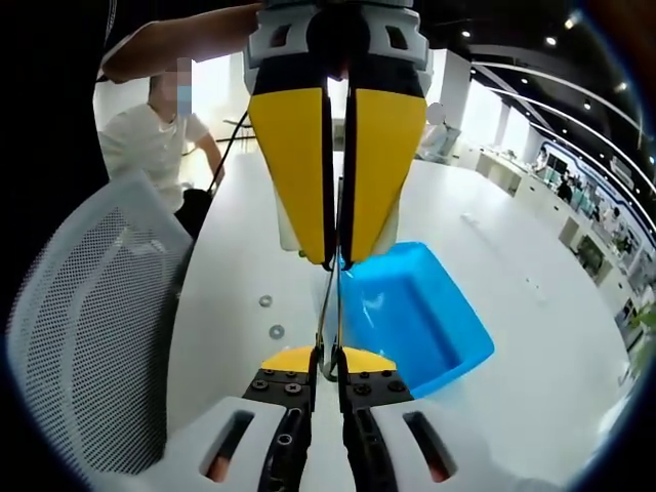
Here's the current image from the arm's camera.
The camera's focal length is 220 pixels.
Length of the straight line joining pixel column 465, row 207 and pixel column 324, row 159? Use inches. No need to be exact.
24 inches.
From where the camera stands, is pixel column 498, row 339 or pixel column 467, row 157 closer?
Pixel column 498, row 339.
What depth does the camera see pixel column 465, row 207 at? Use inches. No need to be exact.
20 inches.
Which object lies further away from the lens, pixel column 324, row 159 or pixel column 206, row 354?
Pixel column 206, row 354.
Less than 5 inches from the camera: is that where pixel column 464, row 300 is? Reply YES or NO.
NO.
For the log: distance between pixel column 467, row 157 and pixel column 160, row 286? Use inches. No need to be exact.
139 inches.
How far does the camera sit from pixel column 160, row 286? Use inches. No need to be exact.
9 inches.
